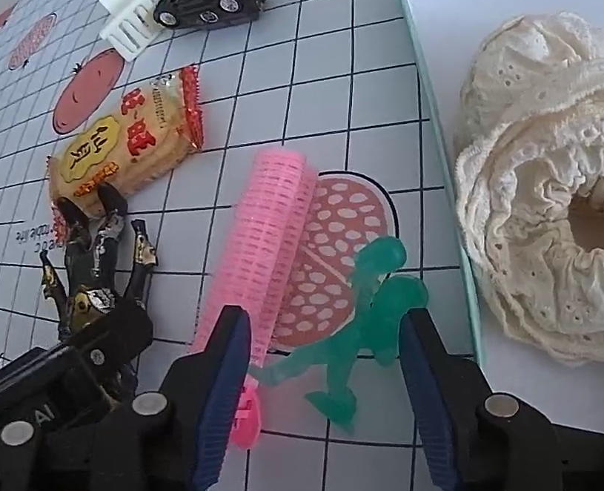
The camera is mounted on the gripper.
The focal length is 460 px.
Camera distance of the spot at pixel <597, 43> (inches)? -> Around 4.4 inches
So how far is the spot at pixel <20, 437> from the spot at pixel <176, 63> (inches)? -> Around 8.9 inches
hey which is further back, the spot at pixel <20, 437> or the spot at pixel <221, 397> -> The spot at pixel <221, 397>
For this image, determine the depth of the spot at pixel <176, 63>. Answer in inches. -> Around 9.5 inches
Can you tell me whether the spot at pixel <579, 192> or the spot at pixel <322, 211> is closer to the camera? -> The spot at pixel <579, 192>
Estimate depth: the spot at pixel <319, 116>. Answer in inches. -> Around 7.4 inches
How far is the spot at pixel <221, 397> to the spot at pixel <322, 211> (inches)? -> Around 3.8 inches
